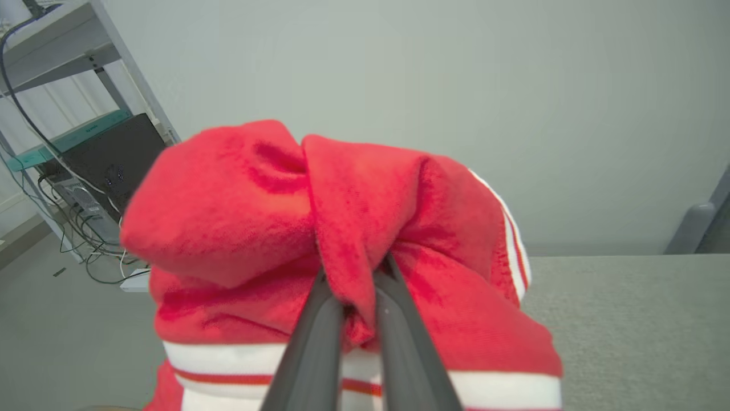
**Work out how far the dark box at (108,160) is from the camera's viewpoint. I need it in centimetres.**
108.5 cm

**Which of these two is further from the camera: point (124,338), point (150,94)?**
point (124,338)

**Report the depth value at point (77,301). I need it in centimetres.**
101.1 cm

**Seen from the camera, which is farther off, point (592,284) or point (343,135)?**
point (343,135)

**Point (83,249) is how far from the camera in centimetres?**
125.5 cm

